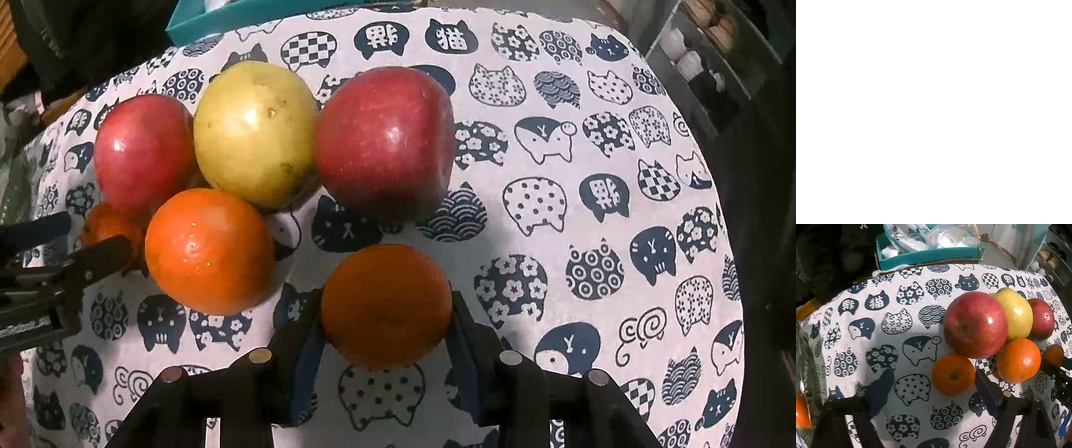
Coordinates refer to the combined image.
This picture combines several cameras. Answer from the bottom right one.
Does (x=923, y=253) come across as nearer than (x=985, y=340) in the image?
No

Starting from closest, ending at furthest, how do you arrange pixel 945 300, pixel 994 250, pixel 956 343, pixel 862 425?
pixel 862 425, pixel 956 343, pixel 945 300, pixel 994 250

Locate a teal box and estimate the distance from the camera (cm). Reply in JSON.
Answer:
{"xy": [930, 255], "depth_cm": 26.6}

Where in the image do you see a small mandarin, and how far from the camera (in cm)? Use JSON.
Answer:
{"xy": [953, 374], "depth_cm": 9.6}

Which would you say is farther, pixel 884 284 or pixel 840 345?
pixel 884 284

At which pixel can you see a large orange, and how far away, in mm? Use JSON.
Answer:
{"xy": [1018, 360], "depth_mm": 96}

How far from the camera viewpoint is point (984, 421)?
0.111m

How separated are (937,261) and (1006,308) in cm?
26.7

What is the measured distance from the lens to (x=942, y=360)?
0.108 metres

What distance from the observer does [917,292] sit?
0.162 m

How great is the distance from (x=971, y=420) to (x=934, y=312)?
155mm

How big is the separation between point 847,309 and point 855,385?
4.27 inches

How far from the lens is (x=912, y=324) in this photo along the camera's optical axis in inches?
5.89

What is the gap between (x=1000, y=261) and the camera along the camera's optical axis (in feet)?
2.985

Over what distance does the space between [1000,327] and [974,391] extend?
87mm

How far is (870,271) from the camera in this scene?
508mm

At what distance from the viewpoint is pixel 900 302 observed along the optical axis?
157 millimetres

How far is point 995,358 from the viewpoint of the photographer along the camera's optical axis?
0.146 m

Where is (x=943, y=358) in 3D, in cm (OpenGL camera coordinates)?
(0.9, -2.1, -11.0)

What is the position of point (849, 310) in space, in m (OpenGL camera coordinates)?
(-0.125, 0.038, -0.136)
